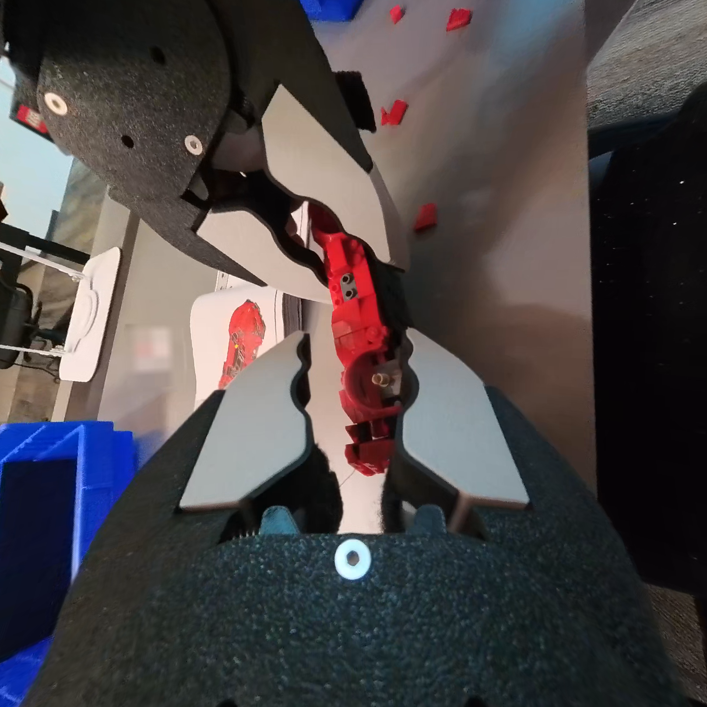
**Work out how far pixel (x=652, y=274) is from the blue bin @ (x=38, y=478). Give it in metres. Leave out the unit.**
0.591

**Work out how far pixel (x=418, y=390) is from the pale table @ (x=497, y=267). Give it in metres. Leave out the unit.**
0.120

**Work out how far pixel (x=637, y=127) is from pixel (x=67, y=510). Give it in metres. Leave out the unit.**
0.775

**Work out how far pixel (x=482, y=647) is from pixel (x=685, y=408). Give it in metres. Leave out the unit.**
0.151

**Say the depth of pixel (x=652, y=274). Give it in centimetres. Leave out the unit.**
14.2

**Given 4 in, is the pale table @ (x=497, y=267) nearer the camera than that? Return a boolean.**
false

